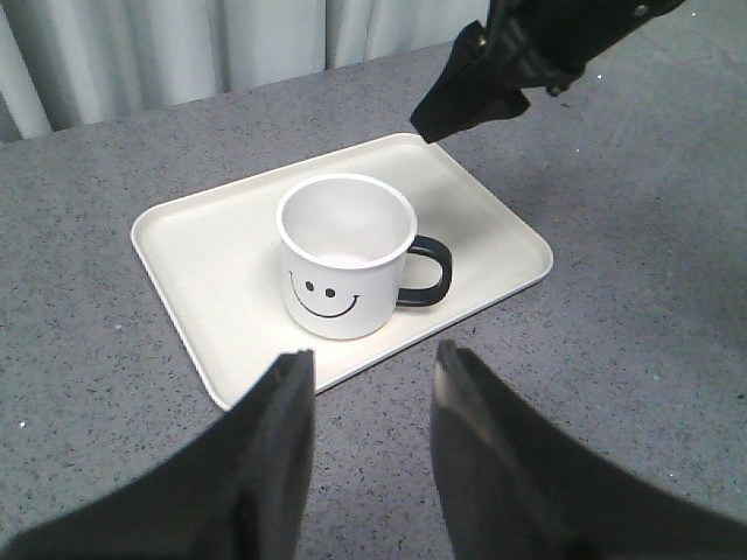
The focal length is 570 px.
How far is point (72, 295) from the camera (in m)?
0.424
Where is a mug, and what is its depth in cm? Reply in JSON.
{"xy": [346, 224], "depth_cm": 44.0}
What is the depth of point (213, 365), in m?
0.392
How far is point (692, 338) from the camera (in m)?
0.456
